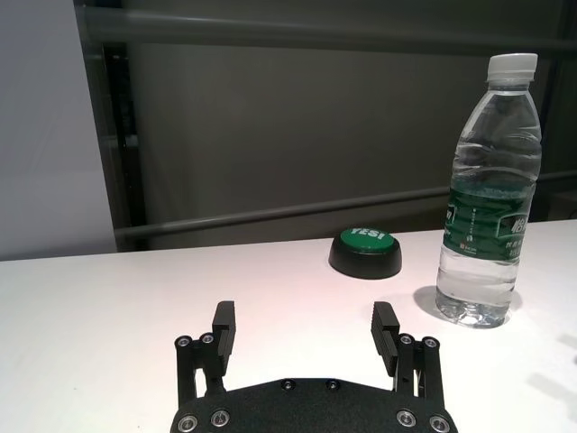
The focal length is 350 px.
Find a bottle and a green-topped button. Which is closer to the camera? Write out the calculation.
Bottle: pixel (498, 153), depth ≈ 26.5 cm
Green-topped button: pixel (363, 253), depth ≈ 39.2 cm
Depths: 26.5 < 39.2
Closer to the camera: bottle
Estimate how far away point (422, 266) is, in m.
0.42
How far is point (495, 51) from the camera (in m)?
0.81
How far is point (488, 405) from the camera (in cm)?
23.2
